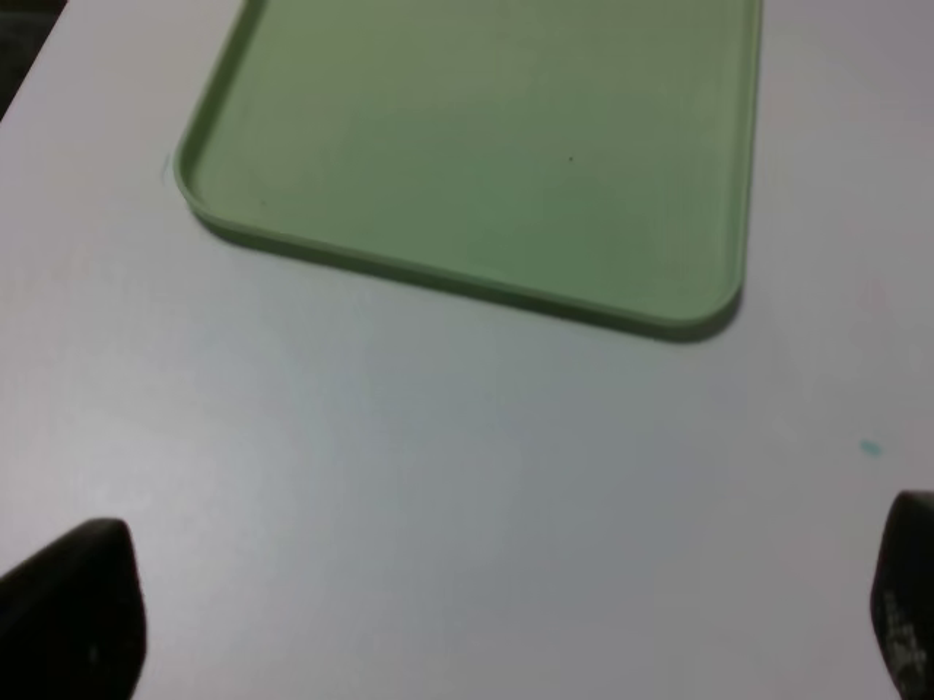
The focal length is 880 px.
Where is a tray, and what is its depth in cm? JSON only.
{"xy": [536, 153], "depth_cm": 45.4}
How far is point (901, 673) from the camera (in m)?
0.091
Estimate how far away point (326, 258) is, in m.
0.414
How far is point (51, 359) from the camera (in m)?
0.379
